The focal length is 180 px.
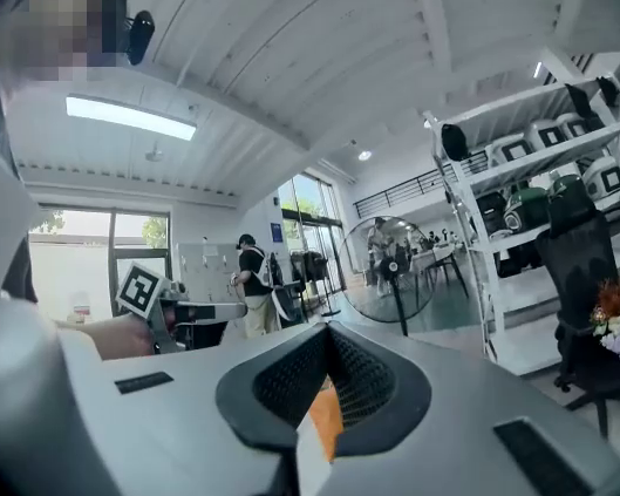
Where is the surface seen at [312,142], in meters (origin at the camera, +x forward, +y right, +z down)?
(2.157, 0.013, -1.427)

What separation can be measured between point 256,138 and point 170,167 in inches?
53.13

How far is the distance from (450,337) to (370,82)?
276.7cm

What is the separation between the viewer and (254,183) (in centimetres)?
296.1

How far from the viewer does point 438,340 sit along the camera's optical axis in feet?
4.554

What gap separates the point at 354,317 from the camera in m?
2.785

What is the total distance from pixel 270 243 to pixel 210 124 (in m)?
2.656

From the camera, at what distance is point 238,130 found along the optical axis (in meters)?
1.805

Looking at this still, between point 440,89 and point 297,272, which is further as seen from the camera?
point 297,272

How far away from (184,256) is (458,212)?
10.442ft

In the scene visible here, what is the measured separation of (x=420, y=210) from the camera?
6.225 metres

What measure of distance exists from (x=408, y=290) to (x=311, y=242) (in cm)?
439.0

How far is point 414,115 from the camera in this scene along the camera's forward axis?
16.468ft

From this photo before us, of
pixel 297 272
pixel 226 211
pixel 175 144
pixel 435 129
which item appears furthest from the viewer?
pixel 297 272

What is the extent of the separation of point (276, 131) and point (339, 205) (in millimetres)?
5345

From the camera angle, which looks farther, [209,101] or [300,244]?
[300,244]

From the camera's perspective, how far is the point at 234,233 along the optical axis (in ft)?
10.898

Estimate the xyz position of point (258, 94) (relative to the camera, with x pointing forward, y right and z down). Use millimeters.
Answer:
(1394, -556, -1530)

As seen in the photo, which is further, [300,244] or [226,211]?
[300,244]

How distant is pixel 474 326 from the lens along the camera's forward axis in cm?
117.2

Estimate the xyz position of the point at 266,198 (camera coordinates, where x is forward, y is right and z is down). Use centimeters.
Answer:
(416.4, -106.8, -118.6)

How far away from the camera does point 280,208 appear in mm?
4471

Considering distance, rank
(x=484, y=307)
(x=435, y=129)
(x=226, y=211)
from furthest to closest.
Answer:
1. (x=226, y=211)
2. (x=484, y=307)
3. (x=435, y=129)
